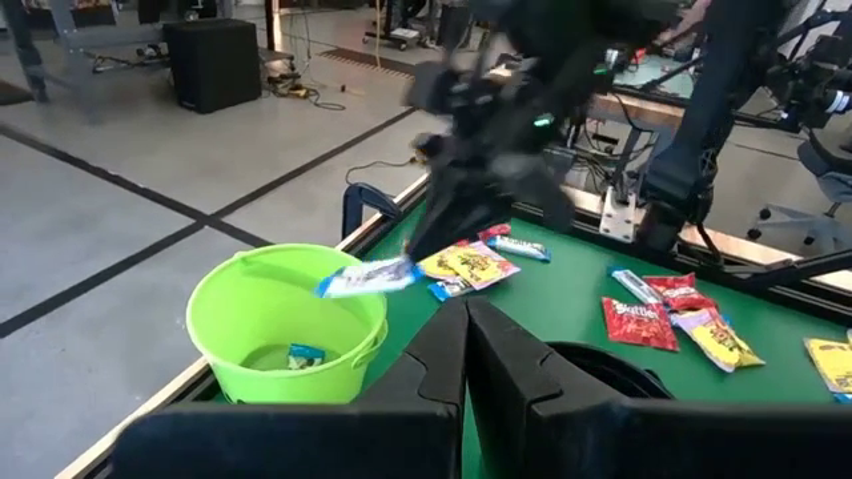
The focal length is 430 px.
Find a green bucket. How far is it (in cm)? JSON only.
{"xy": [256, 312], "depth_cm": 39.5}
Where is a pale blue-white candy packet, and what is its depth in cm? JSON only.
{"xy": [389, 274], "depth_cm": 33.0}
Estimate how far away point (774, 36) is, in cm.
46.4
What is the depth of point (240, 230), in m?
2.036
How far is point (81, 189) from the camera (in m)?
2.157
